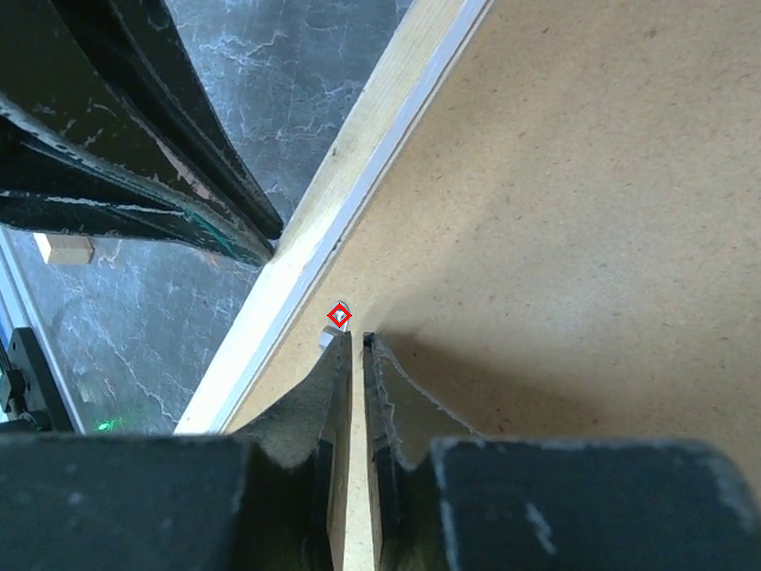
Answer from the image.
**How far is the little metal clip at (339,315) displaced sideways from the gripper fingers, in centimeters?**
0.6 centimetres left

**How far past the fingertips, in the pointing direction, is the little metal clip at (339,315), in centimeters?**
1.5 centimetres

